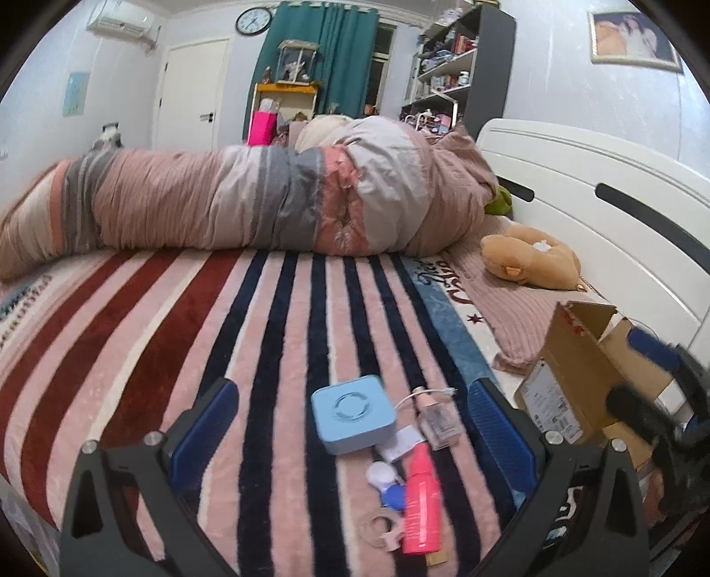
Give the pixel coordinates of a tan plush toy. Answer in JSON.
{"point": [528, 258]}

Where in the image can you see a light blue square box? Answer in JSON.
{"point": [353, 413]}

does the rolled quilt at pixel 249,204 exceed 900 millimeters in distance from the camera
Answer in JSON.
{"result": false}

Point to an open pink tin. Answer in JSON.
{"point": null}

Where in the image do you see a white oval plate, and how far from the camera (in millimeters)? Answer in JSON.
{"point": null, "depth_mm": null}

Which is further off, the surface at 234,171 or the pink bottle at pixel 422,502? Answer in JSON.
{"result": "surface at 234,171"}

